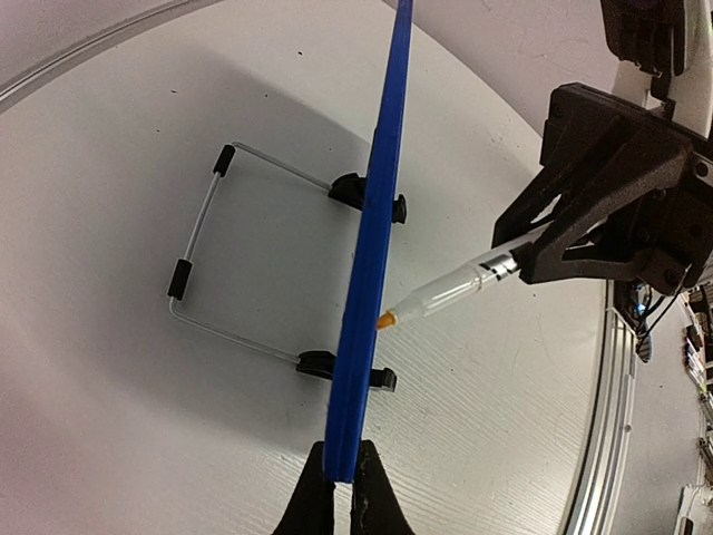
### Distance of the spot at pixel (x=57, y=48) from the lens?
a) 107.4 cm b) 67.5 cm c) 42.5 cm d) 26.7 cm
d

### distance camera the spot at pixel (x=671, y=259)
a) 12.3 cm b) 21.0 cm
a

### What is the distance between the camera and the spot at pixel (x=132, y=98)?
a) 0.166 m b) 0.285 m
b

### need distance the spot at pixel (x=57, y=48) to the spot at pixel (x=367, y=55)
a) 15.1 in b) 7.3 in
a

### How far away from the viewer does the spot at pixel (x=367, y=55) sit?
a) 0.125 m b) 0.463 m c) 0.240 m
b

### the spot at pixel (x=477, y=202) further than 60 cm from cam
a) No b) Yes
a

